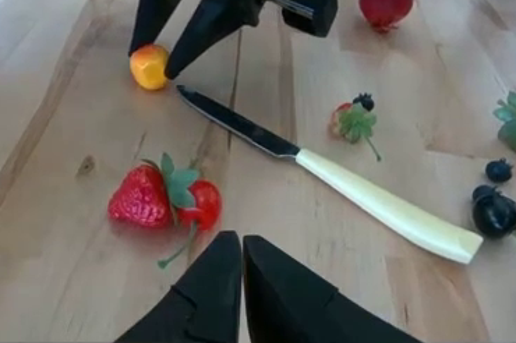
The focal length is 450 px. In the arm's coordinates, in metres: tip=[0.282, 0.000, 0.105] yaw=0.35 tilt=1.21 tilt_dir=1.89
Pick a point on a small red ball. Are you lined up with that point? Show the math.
Small red ball: at (205, 207)
Spot straight below the gripper: below the image
Gap right in the image ≈ -0.001 m
Gap up in the image ≈ 0.094 m
Image right, in the arm's axes = (cos(yaw), sin(yaw)) = (cos(0.35), sin(0.35)) = (0.939, 0.343)
Image up, in the arm's axes = (-sin(yaw), cos(yaw)) = (-0.343, 0.939)
Move = gap right · image right + gap up · image up = -0.001 · (0.939, 0.343) + 0.094 · (-0.343, 0.939) = (-0.033, 0.088) m
Target = tip + move = (0.282, 0.000) + (-0.033, 0.088) = (0.249, 0.088) m
Length of the move = √((-0.033)² + 0.088²) = 0.094 m
Lined up (within 0.02 m)? 0.094 ≥ 0.02, so no
